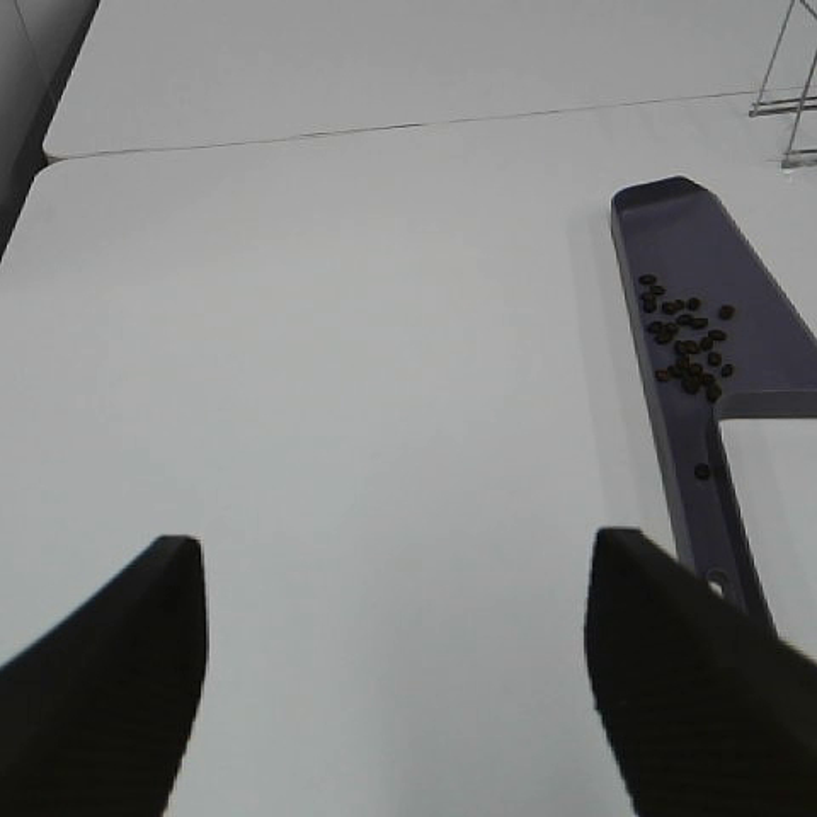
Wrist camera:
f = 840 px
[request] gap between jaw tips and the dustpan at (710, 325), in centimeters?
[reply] about 39cm
